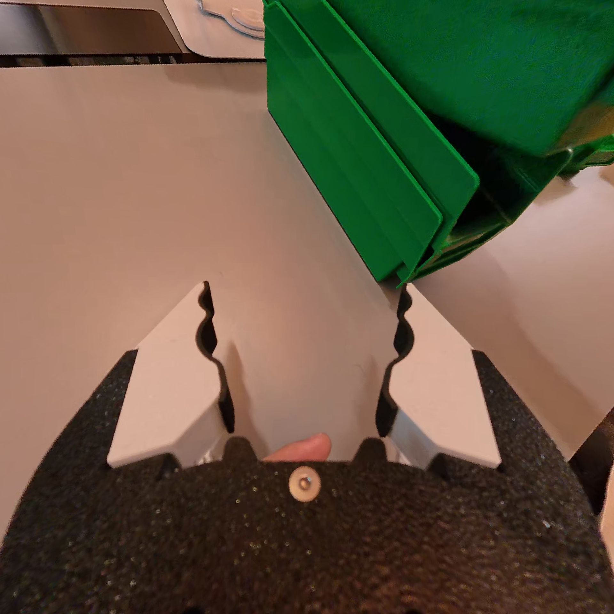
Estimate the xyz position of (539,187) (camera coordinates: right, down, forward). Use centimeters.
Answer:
(16.8, -8.6, 18.6)

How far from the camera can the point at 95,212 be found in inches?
8.69

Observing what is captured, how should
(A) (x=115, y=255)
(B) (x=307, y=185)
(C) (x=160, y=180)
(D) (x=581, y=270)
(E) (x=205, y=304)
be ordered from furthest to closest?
1. (D) (x=581, y=270)
2. (B) (x=307, y=185)
3. (C) (x=160, y=180)
4. (A) (x=115, y=255)
5. (E) (x=205, y=304)

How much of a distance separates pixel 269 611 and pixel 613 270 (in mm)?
540

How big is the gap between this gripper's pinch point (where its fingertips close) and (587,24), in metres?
0.145

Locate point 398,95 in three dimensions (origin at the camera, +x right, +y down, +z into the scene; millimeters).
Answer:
(54, -125, 152)

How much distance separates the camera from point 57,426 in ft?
0.530

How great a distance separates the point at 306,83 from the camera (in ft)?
0.746

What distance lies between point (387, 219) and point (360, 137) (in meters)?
0.063

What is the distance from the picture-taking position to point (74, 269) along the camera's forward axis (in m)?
0.199

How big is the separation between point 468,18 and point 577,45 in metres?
0.050

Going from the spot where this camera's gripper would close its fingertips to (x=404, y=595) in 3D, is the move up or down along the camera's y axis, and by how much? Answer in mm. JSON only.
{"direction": "down", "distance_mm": 57}

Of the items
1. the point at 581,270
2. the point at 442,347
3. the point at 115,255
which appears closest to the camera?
the point at 442,347

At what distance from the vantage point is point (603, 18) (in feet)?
0.291

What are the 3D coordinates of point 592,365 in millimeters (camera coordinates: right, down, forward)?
(310, 63, 279)

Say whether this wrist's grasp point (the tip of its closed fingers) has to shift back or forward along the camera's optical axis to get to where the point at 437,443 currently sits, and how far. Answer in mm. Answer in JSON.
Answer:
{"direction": "back", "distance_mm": 92}

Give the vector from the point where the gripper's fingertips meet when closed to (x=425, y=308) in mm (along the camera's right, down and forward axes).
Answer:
(50, 15, -45)

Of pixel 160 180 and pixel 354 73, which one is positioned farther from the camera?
pixel 160 180

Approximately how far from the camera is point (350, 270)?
258mm

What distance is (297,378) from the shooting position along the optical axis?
206mm

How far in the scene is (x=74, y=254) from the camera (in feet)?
0.668

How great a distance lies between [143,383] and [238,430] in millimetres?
126

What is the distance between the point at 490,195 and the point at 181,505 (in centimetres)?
27.3

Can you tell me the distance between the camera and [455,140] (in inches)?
8.12

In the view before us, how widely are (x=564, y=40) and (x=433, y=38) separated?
61 millimetres

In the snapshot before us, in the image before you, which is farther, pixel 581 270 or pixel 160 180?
pixel 581 270

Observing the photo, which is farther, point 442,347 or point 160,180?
point 160,180
